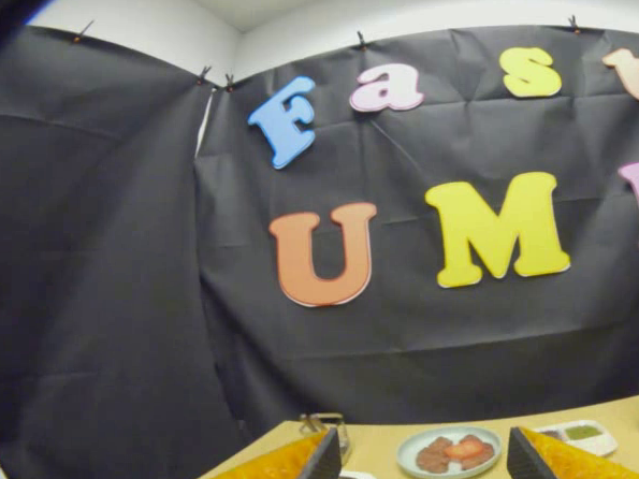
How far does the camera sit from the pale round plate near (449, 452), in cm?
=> 49.0 centimetres
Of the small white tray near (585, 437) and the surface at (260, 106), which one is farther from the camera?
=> the surface at (260, 106)
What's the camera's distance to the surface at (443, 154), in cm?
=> 90.9 centimetres
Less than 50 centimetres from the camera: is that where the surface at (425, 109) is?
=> no
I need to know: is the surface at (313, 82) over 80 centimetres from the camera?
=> yes
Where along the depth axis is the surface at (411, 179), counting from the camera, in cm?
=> 93.1 centimetres
